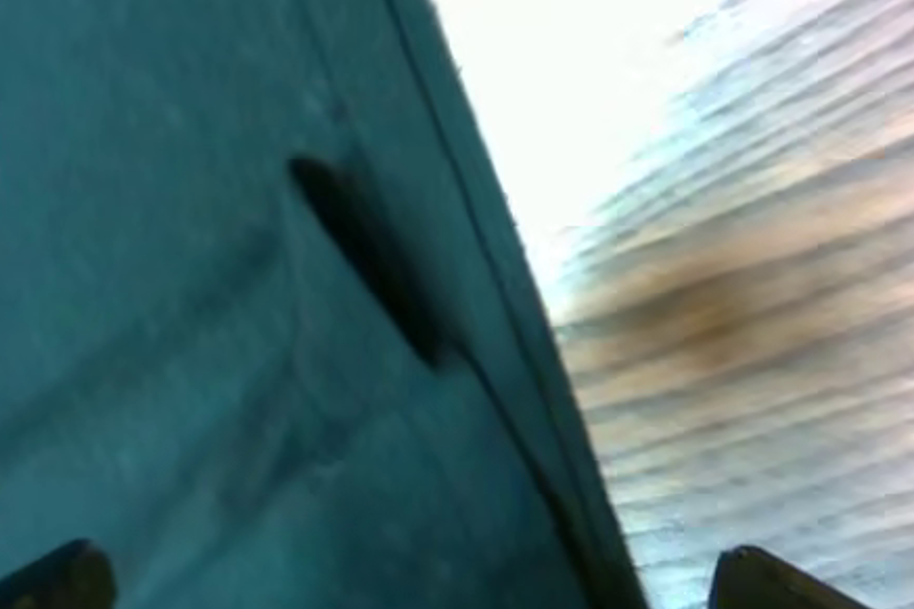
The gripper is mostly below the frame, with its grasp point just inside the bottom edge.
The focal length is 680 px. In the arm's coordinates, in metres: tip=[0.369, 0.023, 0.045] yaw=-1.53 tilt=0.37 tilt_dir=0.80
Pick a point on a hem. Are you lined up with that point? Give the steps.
Hem: pixel (480, 356)
Spot straight below the gripper: (476, 456)
Offset right in the image ≈ 0.000 m
Offset up in the image ≈ 0.021 m
Image right, in the arm's axes = (cos(yaw), sin(yaw)) = (cos(-1.53), sin(-1.53)) = (0.041, -0.999)
Image up, in the arm's axes = (-sin(yaw), cos(yaw)) = (0.999, 0.041)
Move = offset right · image right + offset up · image up = 0.000 · (0.041, -0.999) + 0.021 · (0.999, 0.041) = (0.021, 0.001) m
Goal = tip + move = (0.369, 0.023) + (0.021, 0.001) = (0.390, 0.024) m
Length of the move = √(0.021² + 0.001²) = 0.021 m
Lined up (within 0.02 m)? 0.021 ≥ 0.02, so no
